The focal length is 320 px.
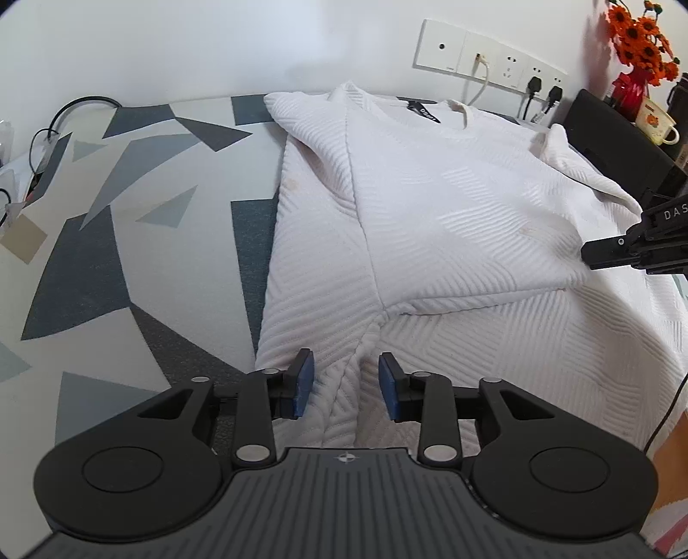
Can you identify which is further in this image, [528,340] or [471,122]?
[471,122]

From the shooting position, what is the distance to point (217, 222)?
0.753 feet

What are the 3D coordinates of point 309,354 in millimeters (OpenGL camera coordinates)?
(-15, -31, -135)

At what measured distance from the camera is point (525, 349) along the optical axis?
0.19 m

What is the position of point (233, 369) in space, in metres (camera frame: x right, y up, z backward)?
(-0.061, -0.047, -0.164)

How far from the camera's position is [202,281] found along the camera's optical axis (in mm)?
195

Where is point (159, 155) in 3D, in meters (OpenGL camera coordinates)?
(-0.199, 0.137, -0.283)

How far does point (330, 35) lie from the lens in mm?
374

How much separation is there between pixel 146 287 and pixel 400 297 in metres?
0.17

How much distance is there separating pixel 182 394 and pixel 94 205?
0.26 metres

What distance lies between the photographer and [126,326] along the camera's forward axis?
0.547 feet

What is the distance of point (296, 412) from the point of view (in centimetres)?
10.2

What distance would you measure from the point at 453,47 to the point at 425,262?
1.534 ft

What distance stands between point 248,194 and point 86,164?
234 millimetres

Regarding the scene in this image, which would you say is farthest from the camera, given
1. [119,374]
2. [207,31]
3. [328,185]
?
[207,31]

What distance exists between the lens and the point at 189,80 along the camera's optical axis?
0.36 metres

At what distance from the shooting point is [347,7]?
13.34 inches

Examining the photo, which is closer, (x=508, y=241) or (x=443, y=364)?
(x=443, y=364)

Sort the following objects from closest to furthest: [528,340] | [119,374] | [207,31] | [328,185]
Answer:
1. [119,374]
2. [528,340]
3. [328,185]
4. [207,31]

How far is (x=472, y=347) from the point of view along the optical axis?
186mm

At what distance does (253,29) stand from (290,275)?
0.39 meters

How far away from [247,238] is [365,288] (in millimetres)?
96

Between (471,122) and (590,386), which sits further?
(471,122)
